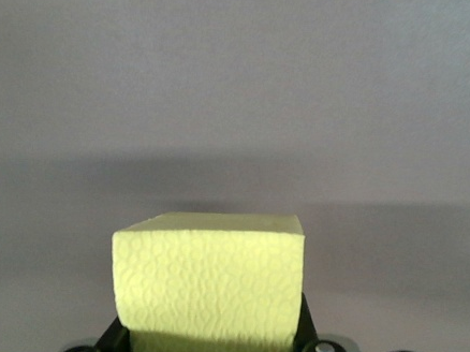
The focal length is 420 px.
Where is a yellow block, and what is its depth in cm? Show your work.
Position in the image: (207, 283)
Opposite edges: (118, 314), (298, 314)
Apparent size = 298 - 118 = 180 px
Actual size ≈ 5.4 cm
Distance from the camera = focal length * actual size / apparent size = 420 * 5.4 / 180 = 12.6 cm
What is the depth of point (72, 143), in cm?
31.0
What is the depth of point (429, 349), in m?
0.271
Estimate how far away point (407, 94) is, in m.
0.254
